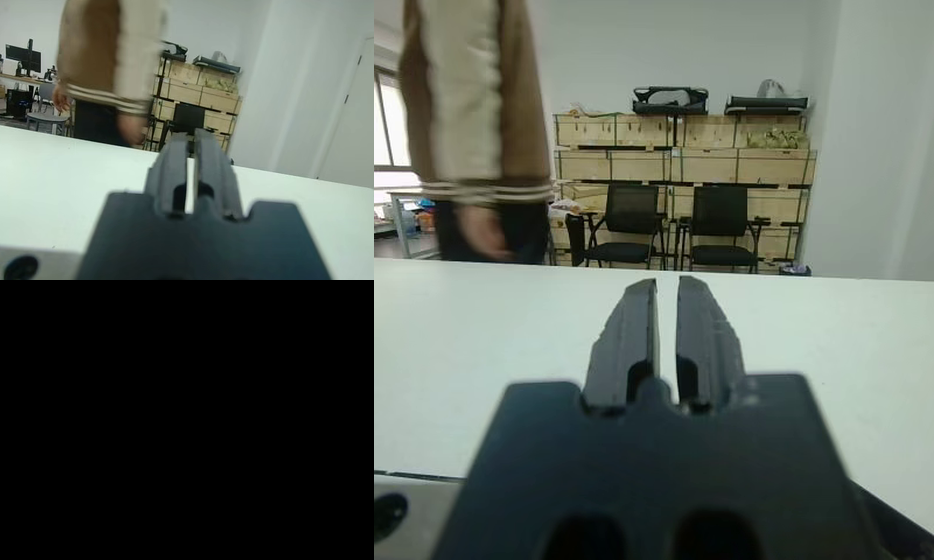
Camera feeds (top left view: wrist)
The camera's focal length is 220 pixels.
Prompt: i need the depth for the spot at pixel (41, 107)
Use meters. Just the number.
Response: 2.660

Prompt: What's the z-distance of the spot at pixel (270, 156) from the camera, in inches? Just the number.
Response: 109.4

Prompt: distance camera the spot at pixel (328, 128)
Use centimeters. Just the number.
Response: 271.0

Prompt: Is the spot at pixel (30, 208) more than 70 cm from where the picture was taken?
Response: No

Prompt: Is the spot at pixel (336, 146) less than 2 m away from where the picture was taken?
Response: No

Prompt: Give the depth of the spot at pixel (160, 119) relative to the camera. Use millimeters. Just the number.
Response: 2714

